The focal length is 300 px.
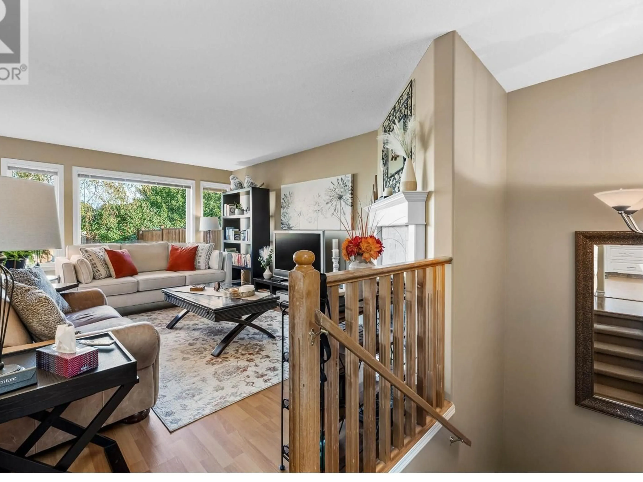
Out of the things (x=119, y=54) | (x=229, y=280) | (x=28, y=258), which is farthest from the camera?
(x=229, y=280)

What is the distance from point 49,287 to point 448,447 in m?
3.14

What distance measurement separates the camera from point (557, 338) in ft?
7.69

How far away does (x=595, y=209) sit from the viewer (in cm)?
216

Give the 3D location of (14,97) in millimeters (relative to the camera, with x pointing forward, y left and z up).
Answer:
(2629, 2858, 1337)

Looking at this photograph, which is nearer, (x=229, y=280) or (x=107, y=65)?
(x=107, y=65)

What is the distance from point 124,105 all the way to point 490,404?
4.13 meters

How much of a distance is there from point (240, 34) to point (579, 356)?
10.4ft

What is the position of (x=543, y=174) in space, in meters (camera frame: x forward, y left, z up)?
(2.33, -1.68, 0.51)

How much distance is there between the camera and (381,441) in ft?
4.92

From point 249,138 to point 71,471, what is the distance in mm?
3575

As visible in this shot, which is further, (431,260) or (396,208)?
(396,208)

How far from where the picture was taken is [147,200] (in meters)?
5.18

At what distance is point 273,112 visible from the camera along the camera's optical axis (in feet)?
10.2

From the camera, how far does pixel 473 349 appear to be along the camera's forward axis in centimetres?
209

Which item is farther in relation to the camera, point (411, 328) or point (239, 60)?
point (239, 60)

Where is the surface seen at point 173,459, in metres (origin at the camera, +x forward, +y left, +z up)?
(1.61, 0.78, -1.15)

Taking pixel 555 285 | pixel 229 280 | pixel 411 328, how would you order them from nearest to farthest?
1. pixel 411 328
2. pixel 555 285
3. pixel 229 280

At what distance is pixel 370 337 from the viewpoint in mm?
1335

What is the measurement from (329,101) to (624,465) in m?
3.54

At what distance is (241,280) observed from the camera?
559cm

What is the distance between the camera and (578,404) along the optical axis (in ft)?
7.52

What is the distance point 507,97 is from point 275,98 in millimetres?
1997
